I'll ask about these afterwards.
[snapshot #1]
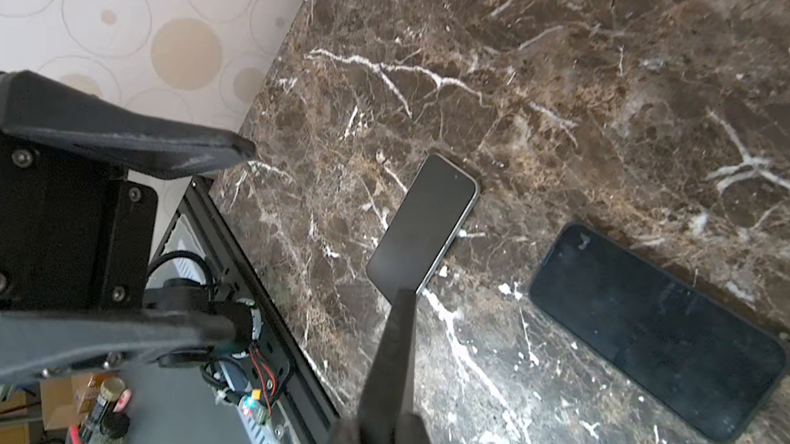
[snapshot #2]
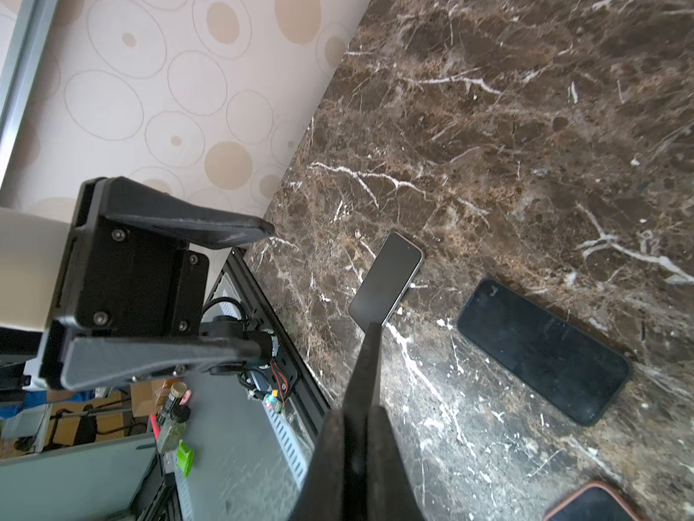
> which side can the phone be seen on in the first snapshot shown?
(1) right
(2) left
1
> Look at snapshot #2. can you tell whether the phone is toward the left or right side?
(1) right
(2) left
1
